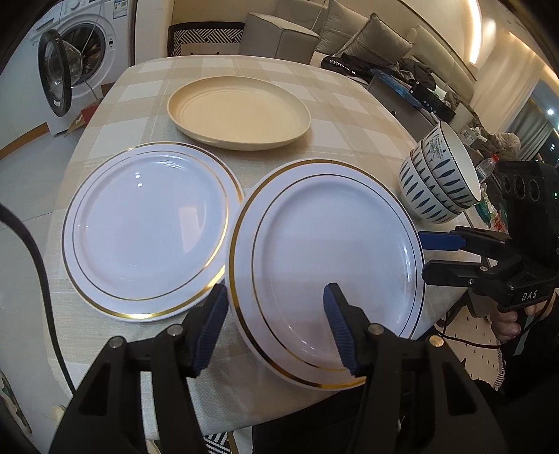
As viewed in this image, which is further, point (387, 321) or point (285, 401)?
point (387, 321)

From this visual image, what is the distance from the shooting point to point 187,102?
25.0cm

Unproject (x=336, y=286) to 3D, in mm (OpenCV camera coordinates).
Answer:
(34, 31, 117)

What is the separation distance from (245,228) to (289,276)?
0.140ft

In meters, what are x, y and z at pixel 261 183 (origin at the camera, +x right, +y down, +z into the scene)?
(-0.012, -0.036, 0.154)

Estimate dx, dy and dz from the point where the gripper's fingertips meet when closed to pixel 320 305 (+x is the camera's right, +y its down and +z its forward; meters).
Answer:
(0.030, 0.016, 0.010)

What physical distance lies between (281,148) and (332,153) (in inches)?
2.98

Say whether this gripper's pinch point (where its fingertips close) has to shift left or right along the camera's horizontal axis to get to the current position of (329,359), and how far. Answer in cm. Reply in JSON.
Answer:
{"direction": "right", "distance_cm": 3.5}

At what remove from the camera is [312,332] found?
0.429 feet

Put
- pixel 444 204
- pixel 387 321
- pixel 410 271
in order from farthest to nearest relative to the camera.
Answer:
pixel 444 204, pixel 410 271, pixel 387 321

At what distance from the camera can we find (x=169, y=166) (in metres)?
0.195

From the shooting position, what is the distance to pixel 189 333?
0.075 m

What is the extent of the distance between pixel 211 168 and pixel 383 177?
9.65 inches

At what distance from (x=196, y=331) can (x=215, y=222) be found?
118 millimetres

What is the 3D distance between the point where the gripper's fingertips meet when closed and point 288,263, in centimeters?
2.0

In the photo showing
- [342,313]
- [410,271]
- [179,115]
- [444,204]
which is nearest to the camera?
[342,313]

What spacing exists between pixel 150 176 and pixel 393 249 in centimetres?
24.5

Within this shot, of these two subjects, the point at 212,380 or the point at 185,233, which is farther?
the point at 185,233

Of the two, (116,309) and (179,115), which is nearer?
(116,309)

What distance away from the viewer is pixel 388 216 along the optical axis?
0.185 metres

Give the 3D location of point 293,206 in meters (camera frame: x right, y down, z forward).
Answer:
(0.012, -0.019, 0.156)

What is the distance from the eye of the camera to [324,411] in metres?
0.126

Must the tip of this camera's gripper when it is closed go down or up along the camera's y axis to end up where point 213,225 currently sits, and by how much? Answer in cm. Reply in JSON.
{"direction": "up", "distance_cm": 4.1}

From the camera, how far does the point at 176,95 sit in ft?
0.753

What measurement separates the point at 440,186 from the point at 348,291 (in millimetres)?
173

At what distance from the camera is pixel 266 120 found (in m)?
0.276

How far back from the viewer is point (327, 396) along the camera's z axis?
0.134 m
